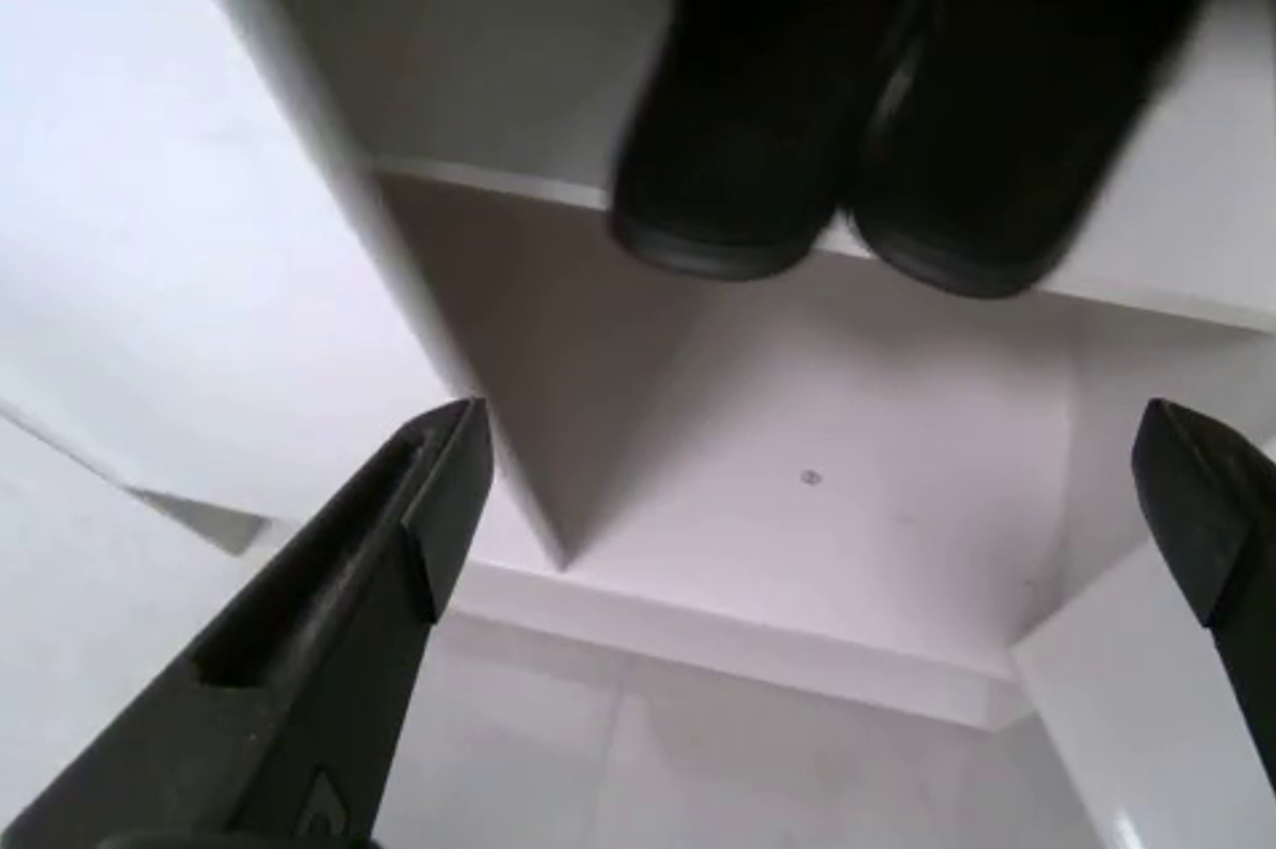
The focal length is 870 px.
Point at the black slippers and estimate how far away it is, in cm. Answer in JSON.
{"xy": [871, 126], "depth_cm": 26.0}
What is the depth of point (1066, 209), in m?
0.251
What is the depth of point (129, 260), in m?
0.239
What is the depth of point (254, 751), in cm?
6.9
